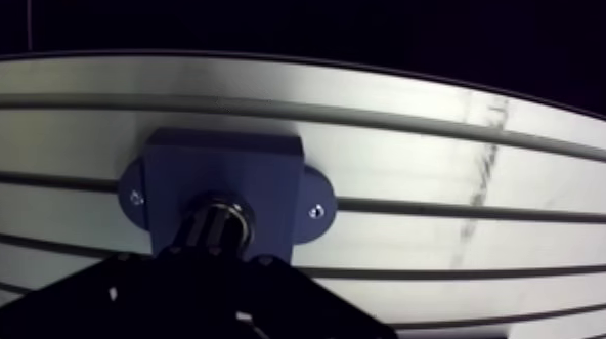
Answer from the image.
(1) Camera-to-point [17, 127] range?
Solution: about 18.4 cm
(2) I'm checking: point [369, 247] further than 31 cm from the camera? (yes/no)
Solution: no
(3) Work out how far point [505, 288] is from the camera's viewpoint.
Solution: about 25.8 cm
